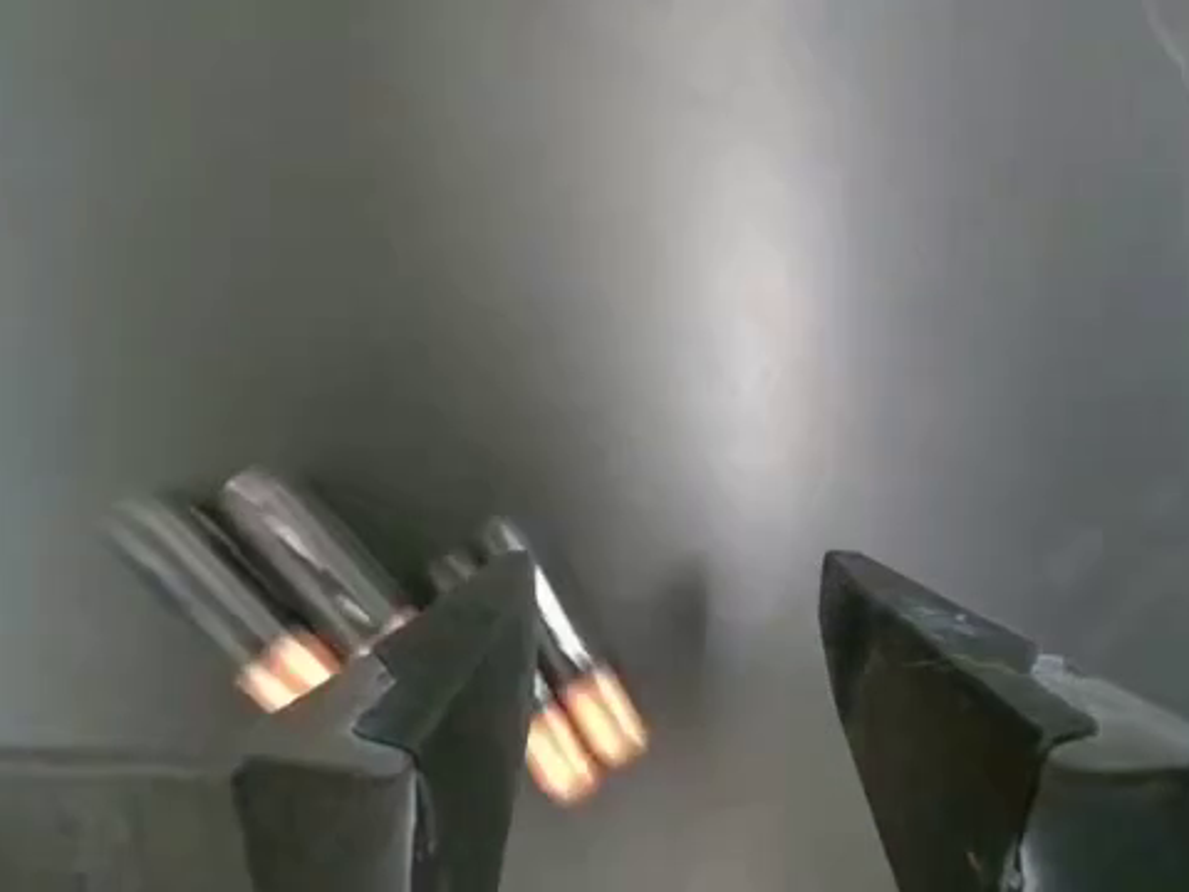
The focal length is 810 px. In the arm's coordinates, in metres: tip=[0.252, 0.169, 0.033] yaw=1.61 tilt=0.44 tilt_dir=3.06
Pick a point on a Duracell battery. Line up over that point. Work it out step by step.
Duracell battery: pixel (177, 548)
Spot straight below the gripper: (642, 569)
Error right in the image ≈ -0.081 m
Error up in the image ≈ 0.004 m
Image right, in the arm's axes = (cos(yaw), sin(yaw)) = (cos(1.61), sin(1.61)) = (-0.039, 0.999)
Image up, in the arm's axes = (-sin(yaw), cos(yaw)) = (-0.999, -0.039)
Move = error right × image right + error up × image up = -0.081 × (-0.039, 0.999) + 0.004 × (-0.999, -0.039) = (-0.001, -0.081) m
Target = tip + move = (0.252, 0.169) + (-0.001, -0.081) = (0.251, 0.088) m
Distance to move = √((-0.001)² + (-0.081)²) = 0.081 m
Lined up to begin with (within 0.02 m)? 0.081 ≥ 0.02, so no
